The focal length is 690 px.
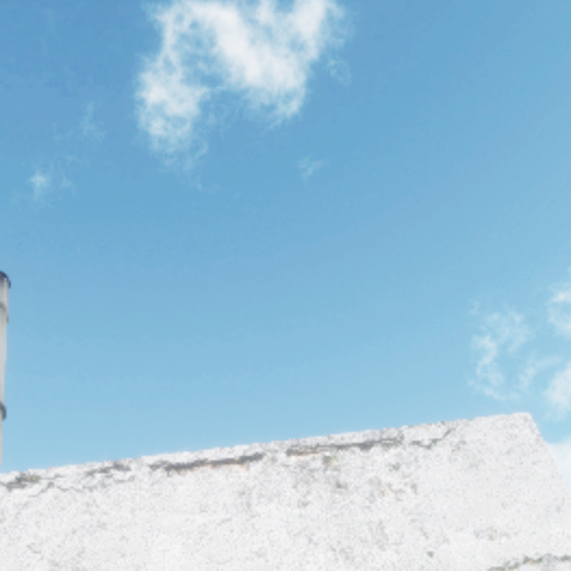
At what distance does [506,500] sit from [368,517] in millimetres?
1355

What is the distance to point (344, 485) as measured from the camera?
21.0ft

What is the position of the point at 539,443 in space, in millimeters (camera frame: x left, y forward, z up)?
(-2541, 6921, -1654)

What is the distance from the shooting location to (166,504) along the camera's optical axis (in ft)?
20.0

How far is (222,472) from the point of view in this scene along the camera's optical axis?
252 inches

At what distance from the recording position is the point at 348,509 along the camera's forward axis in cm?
622

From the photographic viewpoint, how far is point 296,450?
6.65 m

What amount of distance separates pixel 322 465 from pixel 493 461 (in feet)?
5.57

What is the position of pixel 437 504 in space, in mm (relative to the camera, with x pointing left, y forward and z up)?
(-1421, 6322, -2102)

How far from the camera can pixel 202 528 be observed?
5960mm

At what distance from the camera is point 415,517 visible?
620 centimetres

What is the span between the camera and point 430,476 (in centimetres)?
654

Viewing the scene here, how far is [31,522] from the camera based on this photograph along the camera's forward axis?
5.88 metres

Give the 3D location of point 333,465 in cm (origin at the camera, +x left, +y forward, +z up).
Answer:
(-46, 655, -180)
